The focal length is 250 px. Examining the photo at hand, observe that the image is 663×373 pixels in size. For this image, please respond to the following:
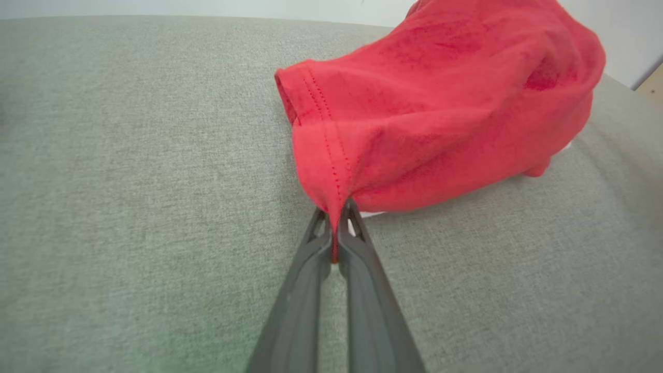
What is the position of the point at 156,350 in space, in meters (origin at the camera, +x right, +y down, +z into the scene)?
(-0.066, 0.059, 0.092)

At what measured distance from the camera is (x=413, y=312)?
115 mm

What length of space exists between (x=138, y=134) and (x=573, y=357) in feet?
0.882

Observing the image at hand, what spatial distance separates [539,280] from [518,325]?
33 millimetres

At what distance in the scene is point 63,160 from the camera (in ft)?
0.405

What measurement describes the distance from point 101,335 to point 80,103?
0.144 m

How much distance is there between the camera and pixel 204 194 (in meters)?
0.128

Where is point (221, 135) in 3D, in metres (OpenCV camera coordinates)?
(-0.066, -0.037, 0.152)

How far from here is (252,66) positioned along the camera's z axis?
204mm

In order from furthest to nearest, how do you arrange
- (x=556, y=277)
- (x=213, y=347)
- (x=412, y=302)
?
(x=556, y=277) > (x=412, y=302) > (x=213, y=347)

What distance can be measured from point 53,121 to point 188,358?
0.515ft

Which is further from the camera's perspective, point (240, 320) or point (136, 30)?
point (136, 30)

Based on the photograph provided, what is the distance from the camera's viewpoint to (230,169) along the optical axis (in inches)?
5.49

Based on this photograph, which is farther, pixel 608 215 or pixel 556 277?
pixel 608 215

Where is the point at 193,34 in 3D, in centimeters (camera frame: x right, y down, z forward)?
(-12.7, -15.1, 22.8)

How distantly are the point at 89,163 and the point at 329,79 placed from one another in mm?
133

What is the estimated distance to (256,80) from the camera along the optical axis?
0.193m

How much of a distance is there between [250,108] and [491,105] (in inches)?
5.73

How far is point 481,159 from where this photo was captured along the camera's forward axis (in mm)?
136

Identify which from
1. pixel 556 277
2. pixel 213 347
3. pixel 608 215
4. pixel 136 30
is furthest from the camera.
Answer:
pixel 136 30

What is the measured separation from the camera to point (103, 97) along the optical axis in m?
0.155

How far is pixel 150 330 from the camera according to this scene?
0.094 meters

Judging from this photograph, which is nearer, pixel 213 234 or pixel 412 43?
pixel 213 234
